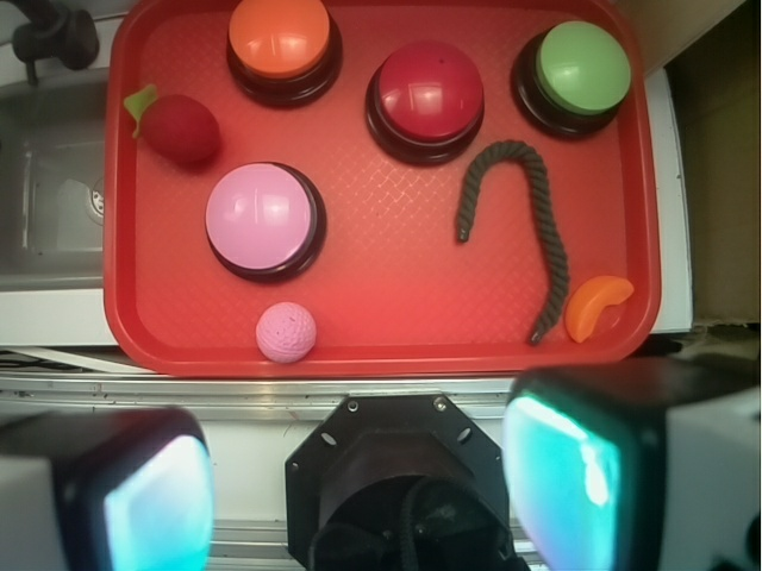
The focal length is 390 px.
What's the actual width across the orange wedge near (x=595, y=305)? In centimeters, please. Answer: 2.5cm
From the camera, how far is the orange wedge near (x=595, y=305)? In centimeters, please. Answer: 28.8cm
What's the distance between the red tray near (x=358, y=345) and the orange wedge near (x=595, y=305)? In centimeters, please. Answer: 18.0cm
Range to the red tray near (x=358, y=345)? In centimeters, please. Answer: 29.3cm
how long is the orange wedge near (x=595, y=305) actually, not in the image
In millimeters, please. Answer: 58mm
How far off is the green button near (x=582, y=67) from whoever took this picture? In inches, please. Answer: 10.5in
